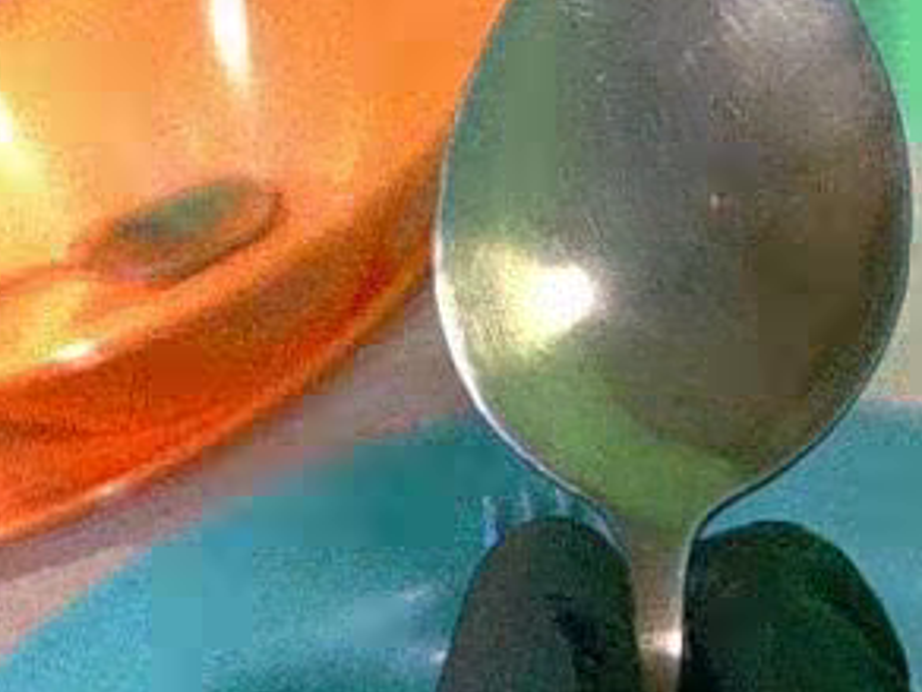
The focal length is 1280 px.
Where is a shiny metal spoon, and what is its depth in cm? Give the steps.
Location: (674, 213)
Opposite edges: (442, 168), (861, 396)
Apparent size = √((861 - 442)² + (396 - 168)²) = 477 px
Real size ≈ 4.2 cm
Depth = focal length × real size / apparent size = 1280 × 4.2 / 477 = 11.3 cm
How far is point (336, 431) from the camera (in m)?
0.250
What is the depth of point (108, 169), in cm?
30.0
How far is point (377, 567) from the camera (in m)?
0.200
